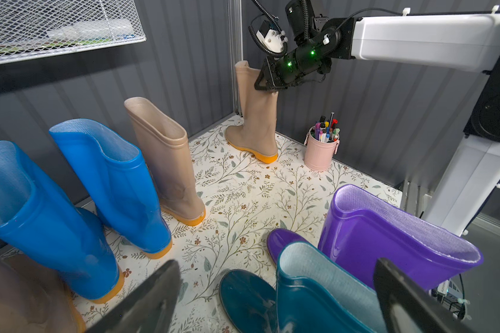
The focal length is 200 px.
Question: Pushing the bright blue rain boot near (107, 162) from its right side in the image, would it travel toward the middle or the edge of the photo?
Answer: The edge.

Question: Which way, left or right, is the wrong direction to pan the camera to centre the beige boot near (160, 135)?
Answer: Right.

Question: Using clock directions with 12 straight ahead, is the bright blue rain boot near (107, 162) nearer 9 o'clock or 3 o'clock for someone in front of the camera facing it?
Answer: 3 o'clock.

